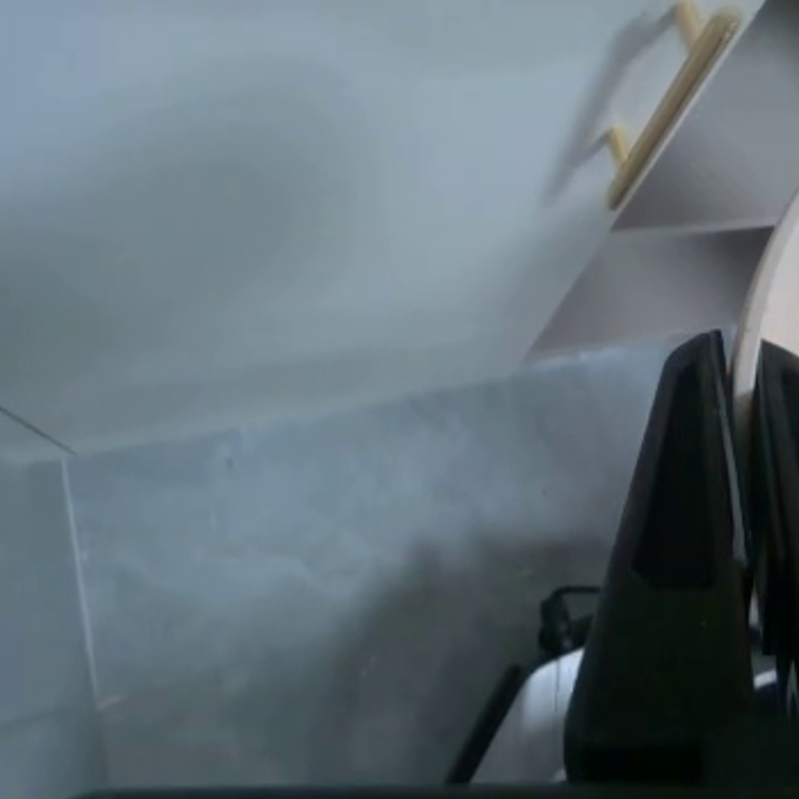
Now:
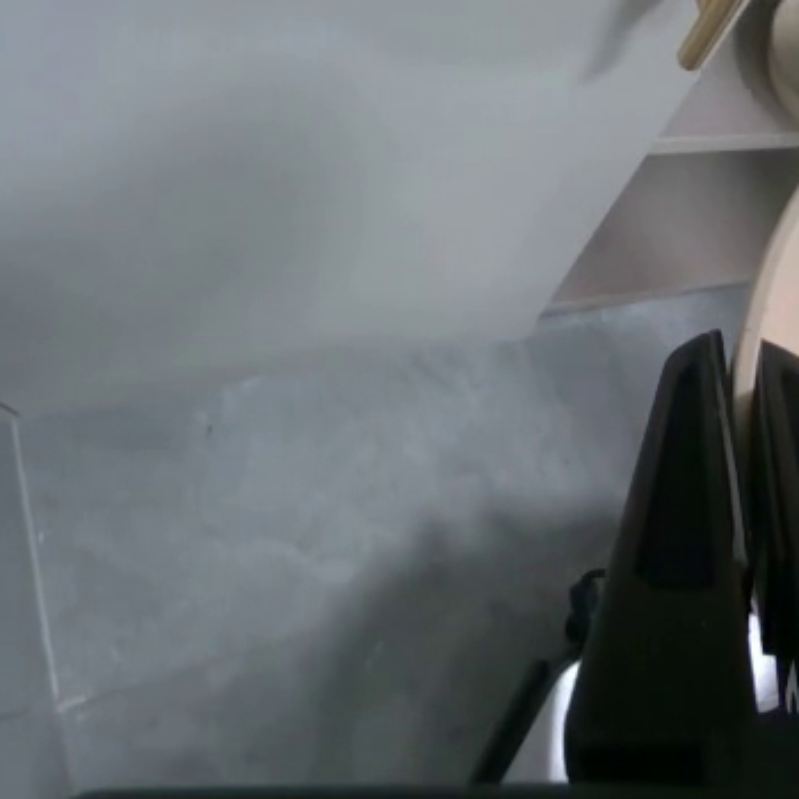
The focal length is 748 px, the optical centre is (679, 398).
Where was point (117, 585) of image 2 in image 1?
[149, 599]
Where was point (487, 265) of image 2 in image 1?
[473, 333]
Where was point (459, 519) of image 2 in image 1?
[450, 542]
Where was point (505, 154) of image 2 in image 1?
[484, 260]
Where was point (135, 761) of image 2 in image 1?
[162, 753]
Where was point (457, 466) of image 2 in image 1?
[448, 495]
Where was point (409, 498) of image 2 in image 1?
[405, 524]
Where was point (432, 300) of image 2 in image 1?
[426, 359]
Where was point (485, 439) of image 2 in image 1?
[473, 471]
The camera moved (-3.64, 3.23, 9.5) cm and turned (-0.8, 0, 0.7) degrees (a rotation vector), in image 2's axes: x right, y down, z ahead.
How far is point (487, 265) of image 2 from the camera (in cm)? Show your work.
In image 1: (473, 333)
Lens distortion: small
Without the rotation = (473, 333) rotated by (0.8, 0, -0.7) degrees = (472, 325)
Disparity in y = 325 - 265 = 60 px
Pixels from centre = 325 - 398 = -73 px
Depth = (focal length * move down - pixels from centre * move ahead) / disparity = (748 * 3.23 - (-73) * 9.5) / 60 = (2416.04 - (-693.5)) / 60 = 3109.54 / 60 = 51.8 cm
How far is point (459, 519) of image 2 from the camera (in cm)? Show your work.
In image 1: (450, 542)
Lens distortion: small
Without the rotation = (450, 542) rotated by (0.8, 0, -0.7) degrees = (452, 534)
Disparity in y = 534 - 519 = 15 px
Pixels from centre = 534 - 398 = 136 px
Depth = (focal length * move down - pixels from centre * move ahead) / disparity = (748 * 3.23 - 136 * 9.5) / 15 = (2416.04 - 1292) / 15 = 1124.04 / 15 = 74.9 cm
